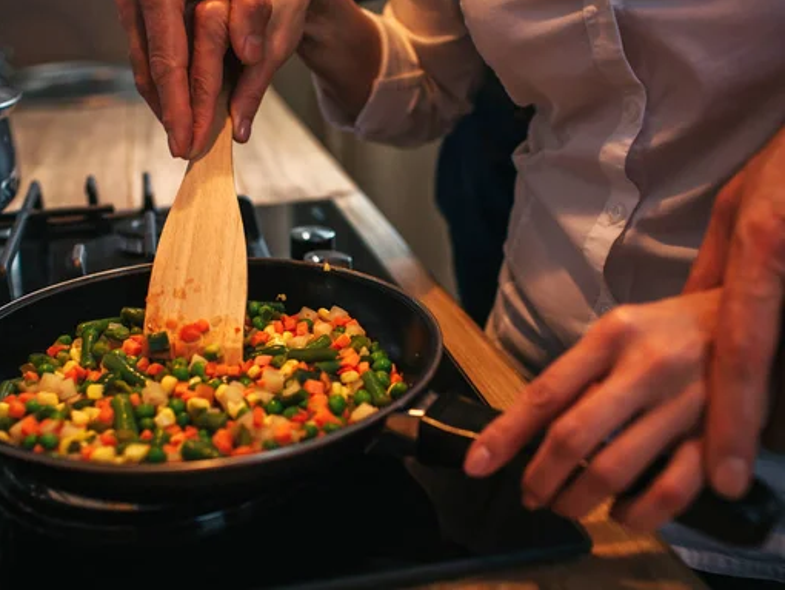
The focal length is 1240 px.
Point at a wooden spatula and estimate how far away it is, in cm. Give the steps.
Pixel: (202, 258)
Edge pixels: (190, 356), (227, 79)
Apparent size = √((227 − 190)² + (356 − 79)²) = 279 px
Physical size ≈ 15.5 cm
Distance from the camera = focal length × physical size / apparent size = 1240 × 15.5 / 279 = 68.9 cm
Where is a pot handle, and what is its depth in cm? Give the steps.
Pixel: (699, 516)
Edge pixels: (388, 418), (776, 522)
Apparent size = √((776 − 388)² + (522 − 418)²) = 402 px
Physical size ≈ 17.9 cm
Distance from the camera = focal length × physical size / apparent size = 1240 × 17.9 / 402 = 55.2 cm
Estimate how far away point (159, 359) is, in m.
0.67
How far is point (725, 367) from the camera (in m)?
0.52
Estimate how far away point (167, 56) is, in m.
0.69
